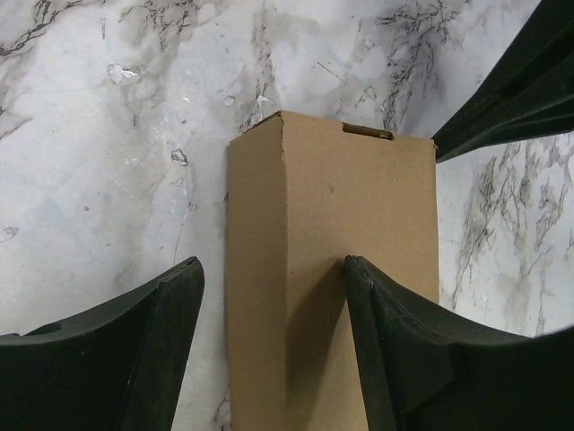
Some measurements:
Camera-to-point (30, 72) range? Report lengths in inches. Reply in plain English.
It's roughly 5.7 in from the lens.
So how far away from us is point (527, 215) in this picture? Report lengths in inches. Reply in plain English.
Approximately 12.6 in.
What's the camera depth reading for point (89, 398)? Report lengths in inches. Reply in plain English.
Point (89, 398) sits about 2.5 in away.
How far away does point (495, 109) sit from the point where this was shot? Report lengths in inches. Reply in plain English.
Maybe 7.1 in.
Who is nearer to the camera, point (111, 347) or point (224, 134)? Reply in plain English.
The closer one is point (111, 347).
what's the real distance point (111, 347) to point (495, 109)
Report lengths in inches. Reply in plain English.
They're about 7.7 in apart.
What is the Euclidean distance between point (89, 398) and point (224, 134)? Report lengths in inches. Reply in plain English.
approx 5.6 in
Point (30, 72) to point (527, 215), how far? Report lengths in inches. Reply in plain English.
~14.8 in
